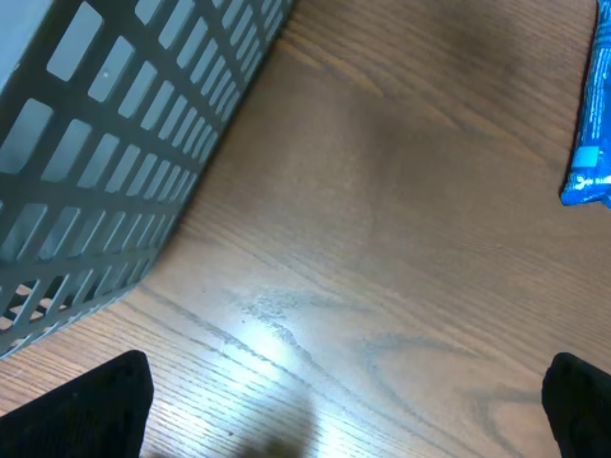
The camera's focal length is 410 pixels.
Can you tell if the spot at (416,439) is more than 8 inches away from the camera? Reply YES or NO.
YES
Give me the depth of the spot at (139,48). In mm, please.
Around 176 millimetres.
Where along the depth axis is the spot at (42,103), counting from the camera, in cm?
Roughly 13.5 centimetres.
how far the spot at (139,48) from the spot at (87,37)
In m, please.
I get 0.036 metres.
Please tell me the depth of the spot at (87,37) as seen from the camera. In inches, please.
Depth: 5.6 inches.
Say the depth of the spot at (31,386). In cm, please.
39.2 centimetres or so.
